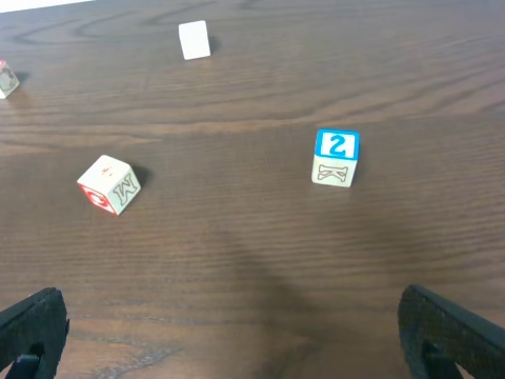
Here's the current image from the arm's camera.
Is the plain pale cube seen at (x=194, y=38) less than 10 centimetres from where the fingers end?
Answer:
No.
